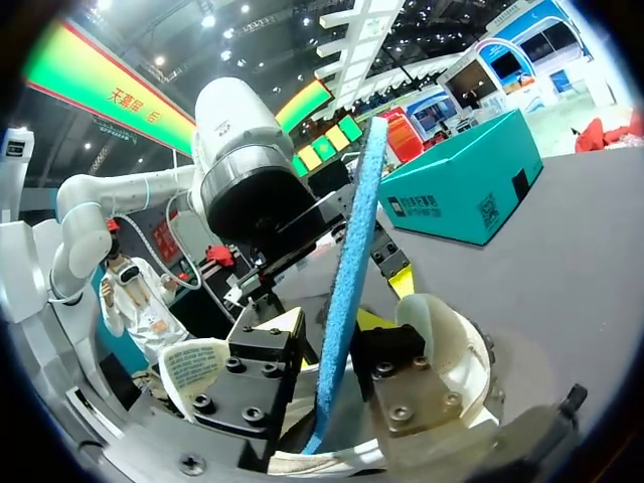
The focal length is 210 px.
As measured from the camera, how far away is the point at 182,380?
74 mm

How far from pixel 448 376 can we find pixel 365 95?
31.223 feet

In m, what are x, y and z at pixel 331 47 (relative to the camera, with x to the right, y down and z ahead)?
(0.150, -5.904, 4.966)

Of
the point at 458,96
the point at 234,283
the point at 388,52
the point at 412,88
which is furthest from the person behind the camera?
the point at 412,88

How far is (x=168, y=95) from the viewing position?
3.564 metres

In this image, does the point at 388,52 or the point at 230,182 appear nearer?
the point at 230,182

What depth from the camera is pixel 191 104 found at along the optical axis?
4.405m

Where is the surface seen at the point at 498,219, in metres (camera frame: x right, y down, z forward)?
(0.269, -0.019, 0.255)

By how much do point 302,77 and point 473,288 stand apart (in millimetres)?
8025

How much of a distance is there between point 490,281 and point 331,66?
27.099ft

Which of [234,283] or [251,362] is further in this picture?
[234,283]

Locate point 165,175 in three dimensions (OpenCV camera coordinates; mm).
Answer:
(-465, -162, 472)

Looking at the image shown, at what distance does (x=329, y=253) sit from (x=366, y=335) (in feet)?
2.472

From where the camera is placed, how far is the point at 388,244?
0.503 ft

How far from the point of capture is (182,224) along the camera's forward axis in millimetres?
4414

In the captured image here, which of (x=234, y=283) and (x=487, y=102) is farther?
(x=487, y=102)

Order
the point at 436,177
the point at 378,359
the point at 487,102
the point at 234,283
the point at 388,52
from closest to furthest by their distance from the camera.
the point at 378,359 < the point at 436,177 < the point at 234,283 < the point at 487,102 < the point at 388,52

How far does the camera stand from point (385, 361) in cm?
6.4

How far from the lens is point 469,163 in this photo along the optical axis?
24.0cm

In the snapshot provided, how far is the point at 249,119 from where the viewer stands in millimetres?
188

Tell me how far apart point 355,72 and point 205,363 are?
9081 millimetres

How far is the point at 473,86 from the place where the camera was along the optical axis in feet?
12.797

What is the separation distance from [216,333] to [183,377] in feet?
7.125
